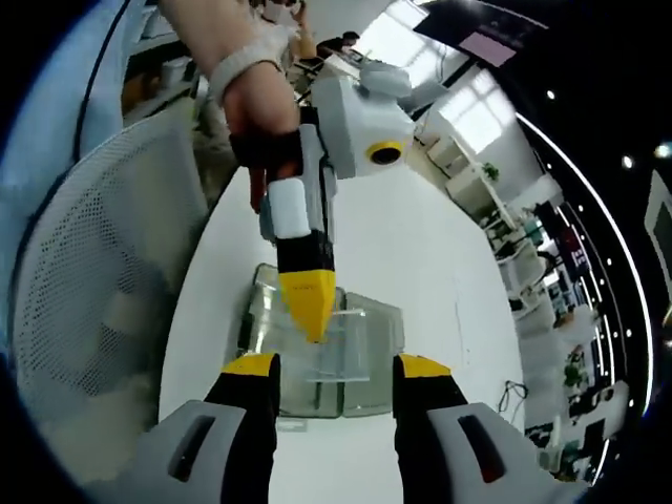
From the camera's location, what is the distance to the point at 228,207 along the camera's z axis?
11.68 inches

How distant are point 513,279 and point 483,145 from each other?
3945 mm

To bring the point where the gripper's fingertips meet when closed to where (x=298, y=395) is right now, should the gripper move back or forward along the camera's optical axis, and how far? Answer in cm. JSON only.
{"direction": "forward", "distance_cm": 9.3}

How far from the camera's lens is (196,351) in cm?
19.2

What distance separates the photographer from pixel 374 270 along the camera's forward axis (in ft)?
1.314

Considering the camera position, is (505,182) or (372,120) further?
(505,182)

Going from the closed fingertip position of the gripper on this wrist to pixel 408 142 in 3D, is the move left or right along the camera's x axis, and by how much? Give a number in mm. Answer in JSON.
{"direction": "right", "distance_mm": 46}

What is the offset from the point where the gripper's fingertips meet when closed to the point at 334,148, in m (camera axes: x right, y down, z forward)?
(-0.006, -0.134, 0.010)

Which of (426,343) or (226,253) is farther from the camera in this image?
(426,343)

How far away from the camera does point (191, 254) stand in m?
0.250

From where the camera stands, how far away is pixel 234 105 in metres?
0.118

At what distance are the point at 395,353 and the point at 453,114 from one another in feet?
16.756

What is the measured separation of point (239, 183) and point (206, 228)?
10.7 centimetres

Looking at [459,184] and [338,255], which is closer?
[338,255]

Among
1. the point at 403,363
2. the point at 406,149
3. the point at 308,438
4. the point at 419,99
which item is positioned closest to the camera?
the point at 403,363

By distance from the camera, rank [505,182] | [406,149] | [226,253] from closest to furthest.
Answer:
[406,149] → [226,253] → [505,182]

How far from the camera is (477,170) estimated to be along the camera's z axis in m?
2.917

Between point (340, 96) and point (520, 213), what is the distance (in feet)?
13.632

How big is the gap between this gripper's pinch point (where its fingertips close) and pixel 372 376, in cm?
17.8

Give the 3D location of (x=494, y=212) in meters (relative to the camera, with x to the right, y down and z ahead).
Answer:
(2.873, -0.817, 3.277)

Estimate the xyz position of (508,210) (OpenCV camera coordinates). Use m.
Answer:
(3.025, -0.824, 3.000)

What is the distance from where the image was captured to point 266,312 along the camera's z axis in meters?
0.229

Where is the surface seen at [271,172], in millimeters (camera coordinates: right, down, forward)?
(-39, -50, 122)

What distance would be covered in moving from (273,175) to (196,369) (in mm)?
212

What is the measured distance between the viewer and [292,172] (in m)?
0.117

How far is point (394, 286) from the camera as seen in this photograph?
412 millimetres

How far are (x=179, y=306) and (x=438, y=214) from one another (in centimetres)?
78.0
